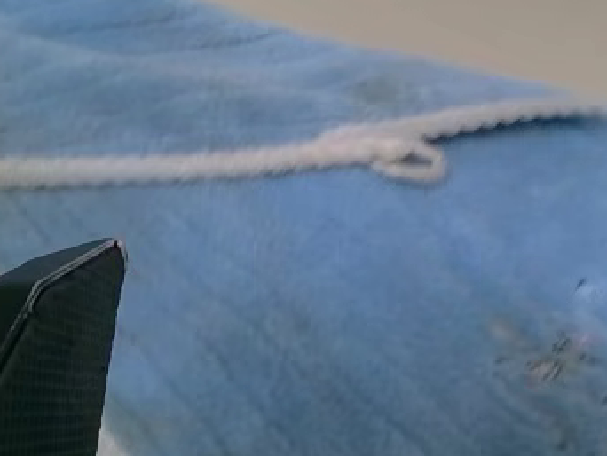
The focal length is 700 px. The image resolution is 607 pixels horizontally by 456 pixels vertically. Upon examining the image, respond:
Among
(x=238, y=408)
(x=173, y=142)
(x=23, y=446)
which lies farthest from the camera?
(x=173, y=142)

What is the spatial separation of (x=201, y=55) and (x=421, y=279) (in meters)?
0.130

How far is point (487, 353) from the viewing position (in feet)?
0.586

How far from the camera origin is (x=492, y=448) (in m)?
0.159

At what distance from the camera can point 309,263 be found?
196 mm

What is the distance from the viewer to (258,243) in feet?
0.659

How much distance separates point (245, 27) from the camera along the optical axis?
28.2 cm

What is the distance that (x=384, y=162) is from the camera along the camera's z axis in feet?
0.767

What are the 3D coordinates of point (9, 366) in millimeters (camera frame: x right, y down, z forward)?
(-28, 13, 66)

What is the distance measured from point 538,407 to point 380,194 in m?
0.082

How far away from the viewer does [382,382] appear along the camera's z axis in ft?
0.555

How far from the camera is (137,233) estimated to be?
0.200m

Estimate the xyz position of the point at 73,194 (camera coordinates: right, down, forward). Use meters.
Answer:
(-0.068, -0.010, 0.207)

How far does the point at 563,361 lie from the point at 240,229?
9.4cm

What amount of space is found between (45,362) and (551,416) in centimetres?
13.0

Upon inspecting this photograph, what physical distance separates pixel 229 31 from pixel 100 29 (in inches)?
1.98

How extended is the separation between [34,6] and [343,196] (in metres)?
0.152

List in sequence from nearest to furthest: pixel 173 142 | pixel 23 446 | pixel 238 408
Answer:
pixel 23 446
pixel 238 408
pixel 173 142

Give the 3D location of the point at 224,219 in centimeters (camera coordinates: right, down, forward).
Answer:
(-2.3, -0.3, 20.7)

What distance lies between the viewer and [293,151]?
0.231 meters

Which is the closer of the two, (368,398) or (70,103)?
(368,398)

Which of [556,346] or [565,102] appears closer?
[556,346]

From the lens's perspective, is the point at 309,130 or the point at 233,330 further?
the point at 309,130
